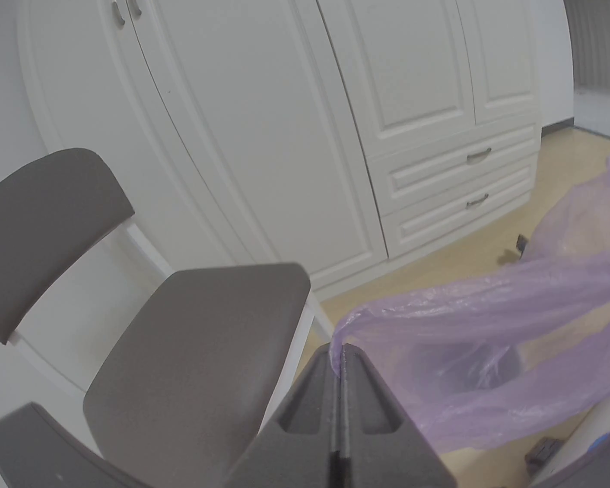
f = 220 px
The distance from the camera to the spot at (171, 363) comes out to 0.264 m.
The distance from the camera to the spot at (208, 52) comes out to 0.370 m.
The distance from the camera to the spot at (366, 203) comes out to 0.621 m.
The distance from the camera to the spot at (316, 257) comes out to 0.704 m.
